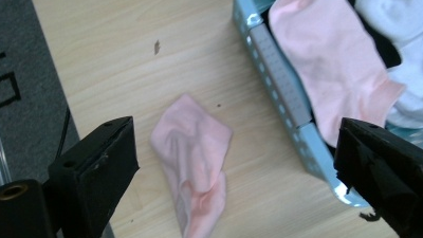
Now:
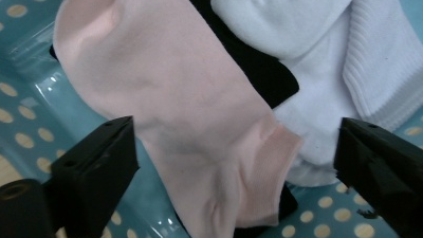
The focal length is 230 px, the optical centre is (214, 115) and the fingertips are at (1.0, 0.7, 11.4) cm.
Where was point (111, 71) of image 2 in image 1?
[296, 28]
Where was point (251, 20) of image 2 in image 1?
[379, 15]
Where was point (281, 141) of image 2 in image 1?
[390, 86]
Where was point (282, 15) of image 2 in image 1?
[400, 15]
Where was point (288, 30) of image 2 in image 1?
[402, 23]
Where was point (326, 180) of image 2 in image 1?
[415, 125]
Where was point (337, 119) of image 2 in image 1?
out of view
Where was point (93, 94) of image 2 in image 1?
[284, 39]
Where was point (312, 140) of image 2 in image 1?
[408, 95]
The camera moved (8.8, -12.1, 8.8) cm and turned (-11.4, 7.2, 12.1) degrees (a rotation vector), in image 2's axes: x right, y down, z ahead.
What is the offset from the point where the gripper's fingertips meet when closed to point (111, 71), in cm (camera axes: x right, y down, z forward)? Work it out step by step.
In image 1: (296, 28)
Lens distortion: small
Without the rotation = (296, 28) rotated by (11.4, -7.2, -12.1) degrees = (246, -39)
Disparity in x = 246 − 111 = 135 px
Pixels from centre = 246 − 214 = 32 px
Depth = (focal length × move right − pixels from centre × move ahead) ÷ disparity = (230 × 8.8 − 32 × 8.8) ÷ 135 = (2024 − 281.6) ÷ 135 = 1742.4 ÷ 135 = 12.9 cm
Right of the camera = (x − centre x) × depth ÷ focal length = (111 − 214) × 12.9 ÷ 230 = -5.8 cm
Down from the camera = (y − centre y) × depth ÷ focal length = (71 − 115) × 12.9 ÷ 230 = -2.5 cm
From the fingertips = (right, down, depth) − fingertips = (-5.8, -2.5, 12.9) − (1.0, 0.7, 11.4) = (-6.8, -3.2, 1.5) cm
Is that point where the fingertips would close? no
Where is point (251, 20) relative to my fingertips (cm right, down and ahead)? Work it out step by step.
In image 1: (379, 15)
Lens distortion: small
Without the rotation = (379, 15) rotated by (11.4, -7.2, -12.1) degrees = (326, -67)
Disparity in y = -67 − 20 = -87 px
Pixels from centre = -67 − 115 = -182 px
Depth = (focal length × move down − pixels from centre × move ahead) ÷ disparity = (230 × (-12.1) − (-182) × 8.8) ÷ (-87) = (-2783 − (-1601.6)) ÷ (-87) = -1181.4 ÷ (-87) = 13.6 cm
Right of the camera = (x − centre x) × depth ÷ focal length = (251 − 214) × 13.6 ÷ 230 = 2.2 cm
Down from the camera = (y − centre y) × depth ÷ focal length = (20 − 115) × 13.6 ÷ 230 = -5.6 cm
From the fingertips = (right, down, depth) − fingertips = (2.2, -5.6, 13.6) − (1.0, 0.7, 11.4) = (1.2, -6.3, 2.2) cm
Is that point where the fingertips would close? no
